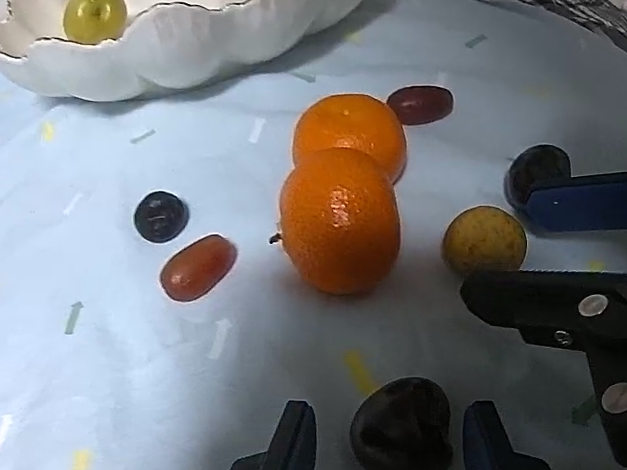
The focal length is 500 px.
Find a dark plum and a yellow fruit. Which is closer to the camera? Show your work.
Dark plum: pixel (401, 429), depth ~ 12.3 cm
Yellow fruit: pixel (484, 238), depth ~ 16.0 cm
Compare the depths: 12.3 < 16.0
Closer to the camera: dark plum
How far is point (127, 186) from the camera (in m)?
0.21
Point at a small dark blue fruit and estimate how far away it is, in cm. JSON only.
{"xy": [161, 216], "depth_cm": 18.3}
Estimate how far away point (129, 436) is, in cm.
13.8
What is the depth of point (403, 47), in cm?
26.3
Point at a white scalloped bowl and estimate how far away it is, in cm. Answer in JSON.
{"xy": [199, 56], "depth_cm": 20.8}
